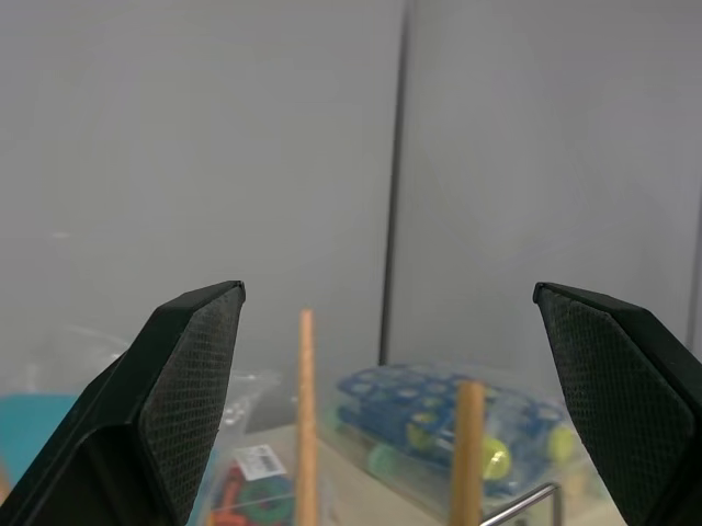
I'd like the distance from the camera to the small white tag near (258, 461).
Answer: 401 millimeters
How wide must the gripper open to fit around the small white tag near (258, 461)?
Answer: 39 millimeters
